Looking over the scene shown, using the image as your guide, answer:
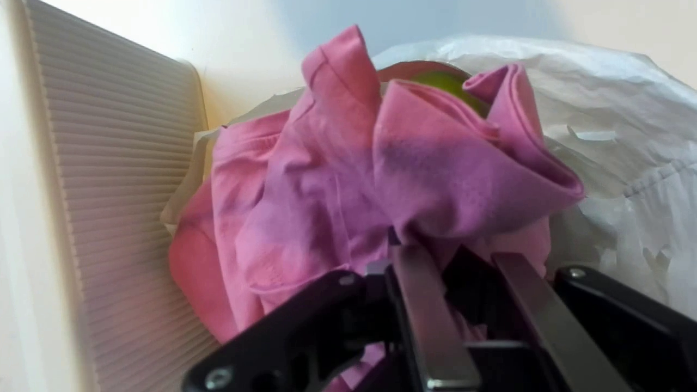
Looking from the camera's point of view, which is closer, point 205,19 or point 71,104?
point 71,104

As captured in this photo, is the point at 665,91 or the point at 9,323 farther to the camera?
the point at 9,323

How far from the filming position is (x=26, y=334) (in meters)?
0.21

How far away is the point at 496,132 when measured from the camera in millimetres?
124

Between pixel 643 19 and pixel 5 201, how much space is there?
42.8 cm

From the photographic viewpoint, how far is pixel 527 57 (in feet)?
0.71

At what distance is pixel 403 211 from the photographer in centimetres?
12.4

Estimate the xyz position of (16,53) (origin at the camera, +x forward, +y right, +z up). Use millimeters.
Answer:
(206, -172, 75)

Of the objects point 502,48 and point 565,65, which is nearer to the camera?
point 565,65

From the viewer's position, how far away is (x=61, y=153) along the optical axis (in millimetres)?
211

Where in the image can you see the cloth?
(327,179)

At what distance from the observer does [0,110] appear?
0.21m

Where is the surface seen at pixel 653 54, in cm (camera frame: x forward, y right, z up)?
(29.5, 22.3, 10.6)

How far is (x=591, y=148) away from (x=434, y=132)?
5.40 inches

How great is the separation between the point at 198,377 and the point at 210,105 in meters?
0.32

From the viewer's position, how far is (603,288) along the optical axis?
11.6 centimetres

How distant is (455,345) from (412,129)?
63mm

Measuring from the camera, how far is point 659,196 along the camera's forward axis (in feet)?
0.56
